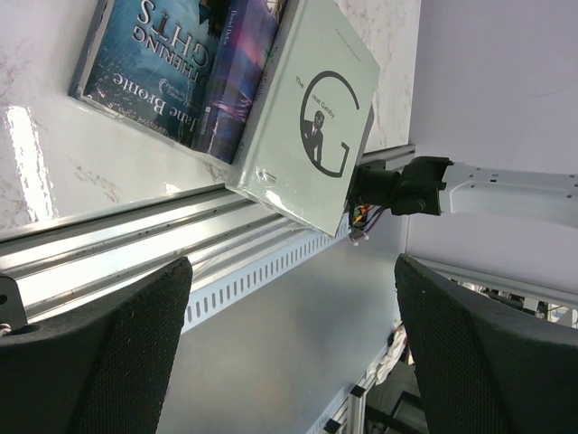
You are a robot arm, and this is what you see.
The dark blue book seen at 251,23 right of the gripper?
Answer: No
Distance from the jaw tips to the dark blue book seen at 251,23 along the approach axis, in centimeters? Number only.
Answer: 21.9
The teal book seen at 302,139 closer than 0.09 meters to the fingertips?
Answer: No
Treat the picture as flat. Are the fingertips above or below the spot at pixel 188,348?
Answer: Above
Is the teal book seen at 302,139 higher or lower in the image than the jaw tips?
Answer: Higher
